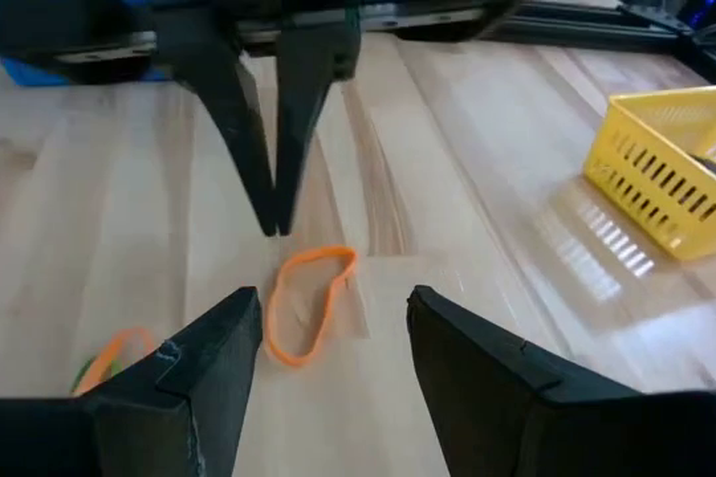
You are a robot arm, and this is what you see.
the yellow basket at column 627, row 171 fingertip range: 0.273 meters
